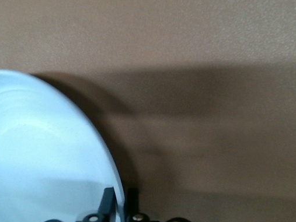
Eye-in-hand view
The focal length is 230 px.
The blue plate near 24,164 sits 184 mm from the camera.
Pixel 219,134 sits 136 mm from the camera.
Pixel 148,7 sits 135 mm from the camera.
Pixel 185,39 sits 132 mm from the camera.
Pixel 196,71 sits 133 mm from the camera.
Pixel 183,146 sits 145 mm from the camera.
